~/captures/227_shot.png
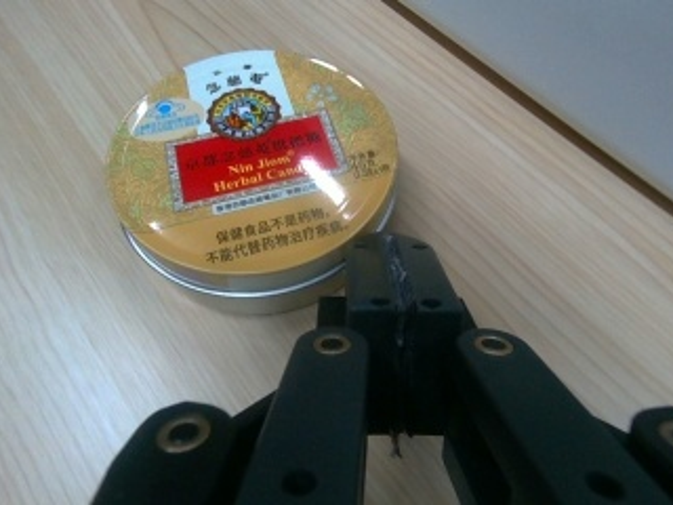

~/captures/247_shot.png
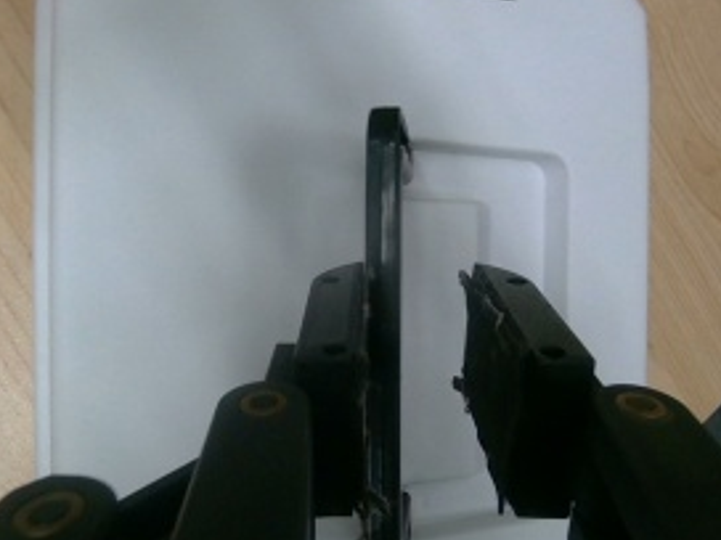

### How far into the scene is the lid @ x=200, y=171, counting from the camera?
About 14.0 cm.

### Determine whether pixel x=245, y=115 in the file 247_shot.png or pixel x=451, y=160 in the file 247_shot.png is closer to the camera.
Pixel x=245, y=115 in the file 247_shot.png is in front.

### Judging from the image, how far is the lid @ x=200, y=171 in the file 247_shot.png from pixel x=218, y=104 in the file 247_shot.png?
My estimate is 1.7 cm.

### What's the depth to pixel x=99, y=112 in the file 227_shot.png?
14.9 cm, roughly.

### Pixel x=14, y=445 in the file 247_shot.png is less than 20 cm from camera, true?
yes

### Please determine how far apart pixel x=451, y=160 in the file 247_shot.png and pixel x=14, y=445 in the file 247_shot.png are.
Roughly 14.4 cm in a straight line.

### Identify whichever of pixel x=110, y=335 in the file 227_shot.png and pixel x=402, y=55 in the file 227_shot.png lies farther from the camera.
I'd go with pixel x=402, y=55 in the file 227_shot.png.

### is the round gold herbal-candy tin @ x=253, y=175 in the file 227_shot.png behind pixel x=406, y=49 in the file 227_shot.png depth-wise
no

